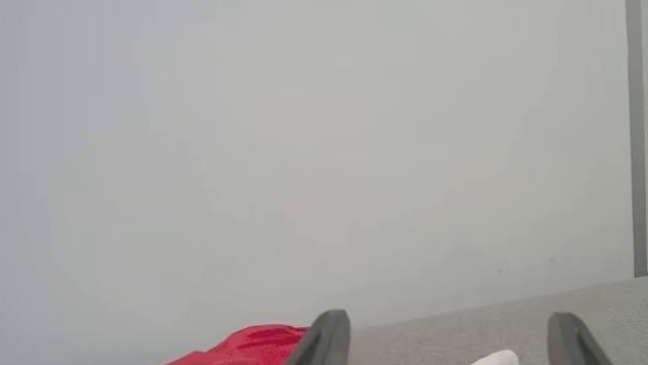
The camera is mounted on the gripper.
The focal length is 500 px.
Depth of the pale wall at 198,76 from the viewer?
21.7 in
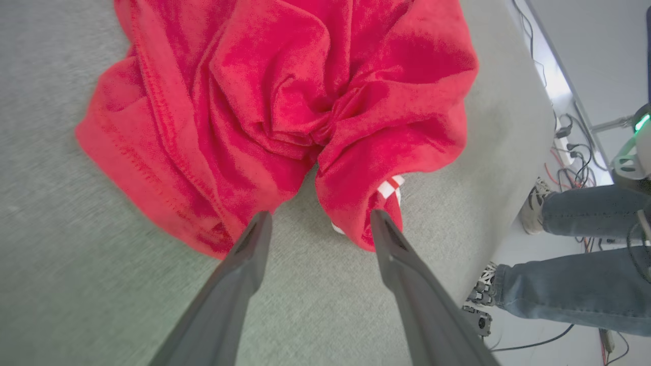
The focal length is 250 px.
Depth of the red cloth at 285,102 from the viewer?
6.2 in
